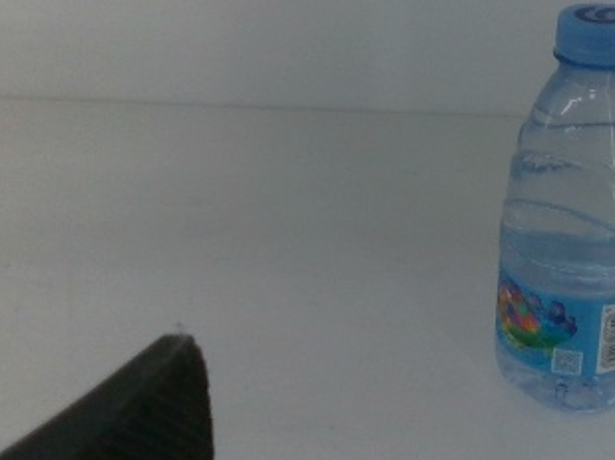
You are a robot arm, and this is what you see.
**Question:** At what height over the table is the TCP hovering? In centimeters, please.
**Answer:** 19.0

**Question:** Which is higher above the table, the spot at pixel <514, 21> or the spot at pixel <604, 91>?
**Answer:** spot at pixel <604, 91>

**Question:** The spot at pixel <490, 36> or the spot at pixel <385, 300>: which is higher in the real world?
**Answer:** spot at pixel <490, 36>

